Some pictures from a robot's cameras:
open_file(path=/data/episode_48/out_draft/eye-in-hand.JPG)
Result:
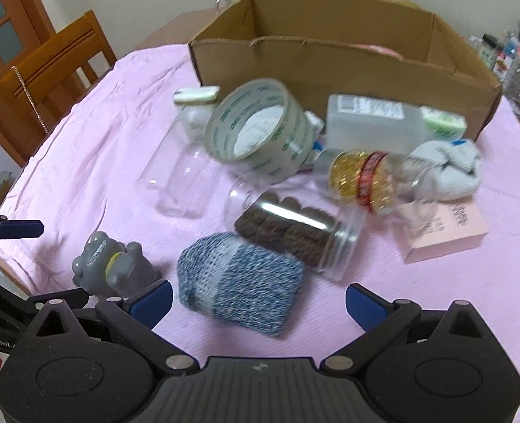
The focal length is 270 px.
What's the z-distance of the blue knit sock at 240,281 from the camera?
15.6 centimetres.
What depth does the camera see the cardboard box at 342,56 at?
18.0 centimetres.
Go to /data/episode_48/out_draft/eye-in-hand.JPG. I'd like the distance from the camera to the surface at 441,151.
16.2 centimetres.
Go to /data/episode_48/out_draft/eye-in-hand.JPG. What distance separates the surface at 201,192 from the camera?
24.3 centimetres.
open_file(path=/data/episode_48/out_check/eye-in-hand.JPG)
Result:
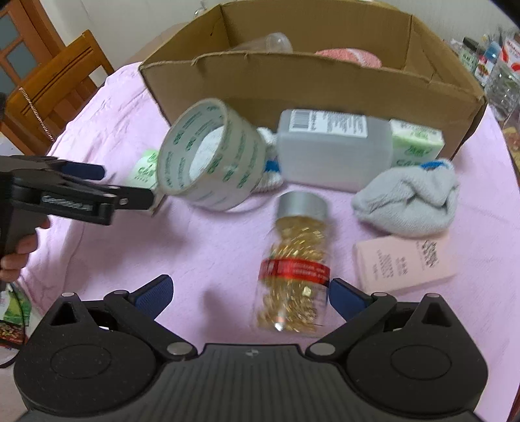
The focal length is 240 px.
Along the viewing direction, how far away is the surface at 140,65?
16.5 centimetres.
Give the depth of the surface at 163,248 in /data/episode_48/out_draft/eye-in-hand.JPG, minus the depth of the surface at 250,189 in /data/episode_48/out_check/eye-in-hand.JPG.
3.6 centimetres.
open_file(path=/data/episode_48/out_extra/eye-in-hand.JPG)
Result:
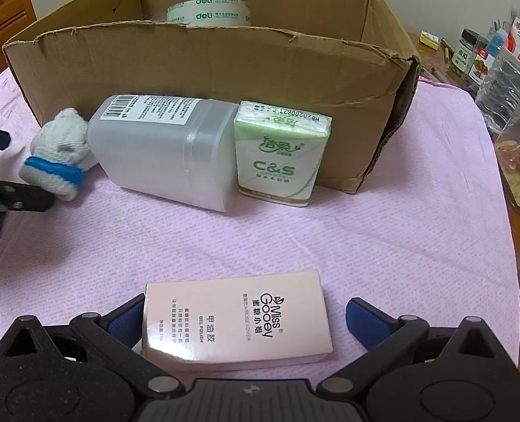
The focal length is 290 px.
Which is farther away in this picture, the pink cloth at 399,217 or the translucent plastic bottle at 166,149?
The pink cloth.
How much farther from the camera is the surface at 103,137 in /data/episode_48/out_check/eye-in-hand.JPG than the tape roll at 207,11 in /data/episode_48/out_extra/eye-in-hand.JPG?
8.1 centimetres.
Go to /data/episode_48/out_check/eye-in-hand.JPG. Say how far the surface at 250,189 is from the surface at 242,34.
28.7 centimetres.
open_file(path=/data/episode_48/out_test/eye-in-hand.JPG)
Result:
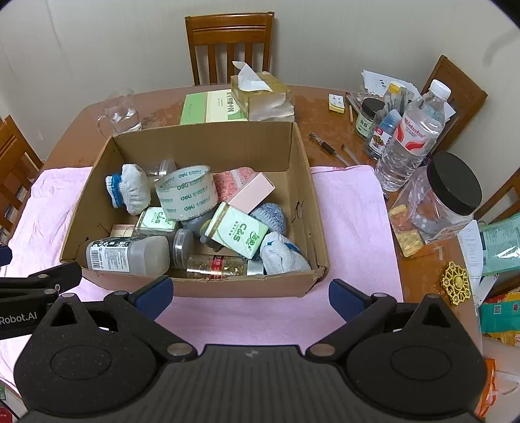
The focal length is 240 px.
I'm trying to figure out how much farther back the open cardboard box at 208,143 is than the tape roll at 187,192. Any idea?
5.4 centimetres.
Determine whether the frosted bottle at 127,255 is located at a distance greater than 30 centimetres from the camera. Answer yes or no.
No.
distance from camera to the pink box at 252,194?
30.8 centimetres.
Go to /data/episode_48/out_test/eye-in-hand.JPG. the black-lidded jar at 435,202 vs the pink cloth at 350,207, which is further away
The pink cloth.
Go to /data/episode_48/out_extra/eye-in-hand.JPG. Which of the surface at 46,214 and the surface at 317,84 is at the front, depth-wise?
The surface at 317,84.
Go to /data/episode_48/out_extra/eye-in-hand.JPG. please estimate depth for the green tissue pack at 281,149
14.3 centimetres.
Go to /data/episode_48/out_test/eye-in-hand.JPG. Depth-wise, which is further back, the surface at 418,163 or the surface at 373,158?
The surface at 373,158.
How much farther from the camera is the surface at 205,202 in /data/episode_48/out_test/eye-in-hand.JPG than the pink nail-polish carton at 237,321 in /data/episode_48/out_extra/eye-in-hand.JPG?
19.4 centimetres.
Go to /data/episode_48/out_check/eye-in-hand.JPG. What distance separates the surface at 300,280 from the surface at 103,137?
33.2 centimetres.
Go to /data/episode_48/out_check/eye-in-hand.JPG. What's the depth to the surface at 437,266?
12.8 centimetres.
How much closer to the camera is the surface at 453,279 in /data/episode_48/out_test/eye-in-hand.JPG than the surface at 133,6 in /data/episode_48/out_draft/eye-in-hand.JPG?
77.7 centimetres.
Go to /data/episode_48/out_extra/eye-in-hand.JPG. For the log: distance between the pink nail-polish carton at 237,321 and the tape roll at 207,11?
24.2 centimetres.
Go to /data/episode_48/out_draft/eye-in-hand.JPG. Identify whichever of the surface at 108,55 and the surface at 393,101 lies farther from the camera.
The surface at 108,55.
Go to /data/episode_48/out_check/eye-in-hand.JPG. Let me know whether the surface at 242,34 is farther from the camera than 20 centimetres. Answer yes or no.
Yes.
